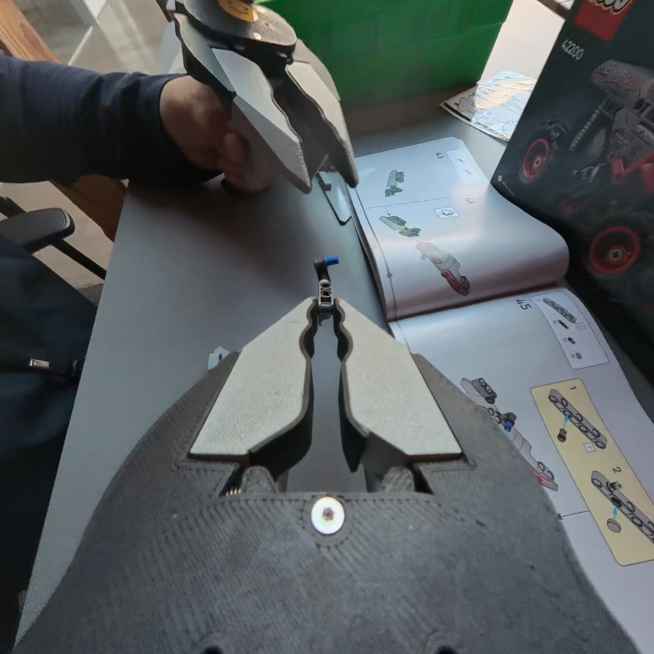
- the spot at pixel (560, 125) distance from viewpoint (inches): 7
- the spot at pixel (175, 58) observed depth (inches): 17
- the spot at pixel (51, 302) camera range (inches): 11
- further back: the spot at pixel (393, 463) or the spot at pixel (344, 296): spot at pixel (344, 296)
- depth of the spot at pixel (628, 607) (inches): 5
